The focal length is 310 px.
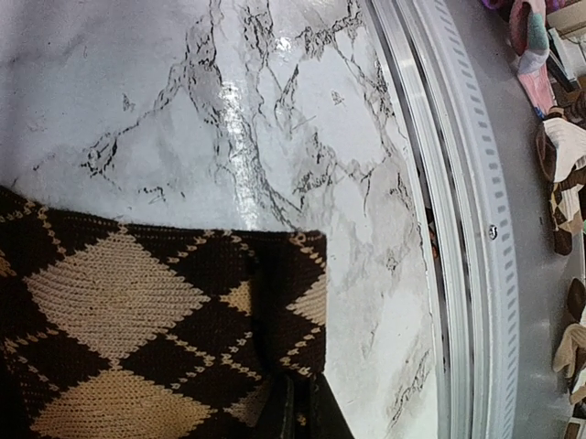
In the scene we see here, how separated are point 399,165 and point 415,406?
0.402 ft

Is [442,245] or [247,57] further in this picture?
[442,245]

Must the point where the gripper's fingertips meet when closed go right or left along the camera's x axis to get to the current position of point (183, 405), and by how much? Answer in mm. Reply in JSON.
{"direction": "left", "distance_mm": 35}

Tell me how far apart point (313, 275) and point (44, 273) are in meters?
0.076

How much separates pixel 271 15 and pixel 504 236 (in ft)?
0.686

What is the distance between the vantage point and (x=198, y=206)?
3.63 inches

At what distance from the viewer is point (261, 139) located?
10.5 centimetres

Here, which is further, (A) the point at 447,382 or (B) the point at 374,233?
(A) the point at 447,382

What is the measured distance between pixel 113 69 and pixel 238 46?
48mm

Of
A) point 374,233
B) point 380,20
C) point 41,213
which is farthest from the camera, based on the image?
point 380,20

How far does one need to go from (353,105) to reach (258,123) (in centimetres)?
4.8

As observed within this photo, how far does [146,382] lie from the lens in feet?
0.235

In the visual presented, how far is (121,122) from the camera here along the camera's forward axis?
81 millimetres

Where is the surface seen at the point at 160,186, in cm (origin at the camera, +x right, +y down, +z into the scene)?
(-4.2, -1.2, 8.7)

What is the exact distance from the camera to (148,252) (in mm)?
77

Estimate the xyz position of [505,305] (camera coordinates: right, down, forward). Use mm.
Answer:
(155, 59, 191)

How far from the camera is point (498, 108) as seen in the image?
0.727ft

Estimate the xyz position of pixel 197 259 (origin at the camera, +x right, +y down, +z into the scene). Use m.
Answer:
(-0.028, 0.009, 0.083)

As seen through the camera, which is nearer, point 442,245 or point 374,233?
point 374,233

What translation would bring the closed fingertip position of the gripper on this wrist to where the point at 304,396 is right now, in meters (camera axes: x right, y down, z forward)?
(0.001, -0.001, -0.008)

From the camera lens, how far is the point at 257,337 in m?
0.090

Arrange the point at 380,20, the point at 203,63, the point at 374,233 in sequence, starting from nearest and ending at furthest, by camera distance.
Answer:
1. the point at 203,63
2. the point at 374,233
3. the point at 380,20

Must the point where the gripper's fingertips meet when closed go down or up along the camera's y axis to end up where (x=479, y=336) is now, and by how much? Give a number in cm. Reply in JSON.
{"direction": "down", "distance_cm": 1.9}

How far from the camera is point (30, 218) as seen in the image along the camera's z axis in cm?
6.0

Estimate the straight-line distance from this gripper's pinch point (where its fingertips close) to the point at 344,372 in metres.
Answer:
0.027

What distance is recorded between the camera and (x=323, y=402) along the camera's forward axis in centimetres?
7.2

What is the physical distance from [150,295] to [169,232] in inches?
0.72
